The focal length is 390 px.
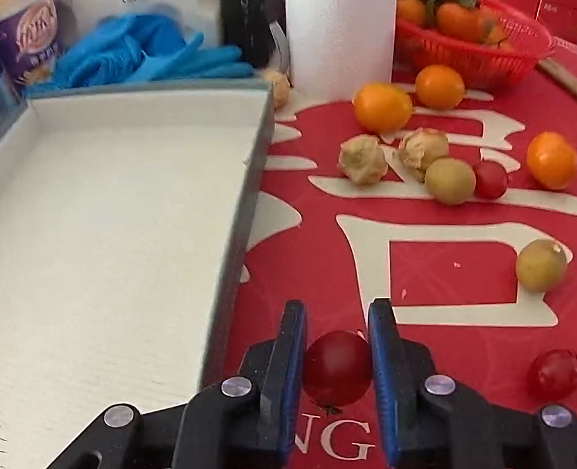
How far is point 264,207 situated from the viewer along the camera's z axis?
8.21 inches

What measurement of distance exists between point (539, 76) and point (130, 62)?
0.370 m

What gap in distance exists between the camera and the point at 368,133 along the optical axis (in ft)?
0.800

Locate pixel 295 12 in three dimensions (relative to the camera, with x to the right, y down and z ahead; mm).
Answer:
(1, -148, 231)

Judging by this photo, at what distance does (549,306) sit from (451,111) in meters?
0.163

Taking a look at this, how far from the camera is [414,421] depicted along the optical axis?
2.72 inches

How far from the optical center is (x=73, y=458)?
0.058m

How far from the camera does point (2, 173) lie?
0.232 metres

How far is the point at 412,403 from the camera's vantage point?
7.2 centimetres

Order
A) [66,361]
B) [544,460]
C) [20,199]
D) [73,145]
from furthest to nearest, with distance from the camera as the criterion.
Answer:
1. [73,145]
2. [20,199]
3. [66,361]
4. [544,460]

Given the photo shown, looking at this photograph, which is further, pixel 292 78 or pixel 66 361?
pixel 292 78

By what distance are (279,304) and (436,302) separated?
0.071 m

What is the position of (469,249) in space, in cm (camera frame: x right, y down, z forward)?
(9.1, 0.8, 18.2)

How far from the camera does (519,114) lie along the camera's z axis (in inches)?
10.09

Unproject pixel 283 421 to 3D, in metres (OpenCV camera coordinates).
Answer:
(-0.002, 0.038, 0.073)

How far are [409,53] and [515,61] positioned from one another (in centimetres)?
8.4

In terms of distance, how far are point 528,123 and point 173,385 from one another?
292 millimetres

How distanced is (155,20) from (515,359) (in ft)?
1.087

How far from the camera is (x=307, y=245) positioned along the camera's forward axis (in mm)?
191

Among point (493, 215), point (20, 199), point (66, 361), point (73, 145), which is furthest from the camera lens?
point (73, 145)

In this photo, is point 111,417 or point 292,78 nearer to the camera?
point 111,417

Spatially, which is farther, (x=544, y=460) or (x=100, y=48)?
(x=100, y=48)

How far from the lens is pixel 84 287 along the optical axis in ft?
0.585
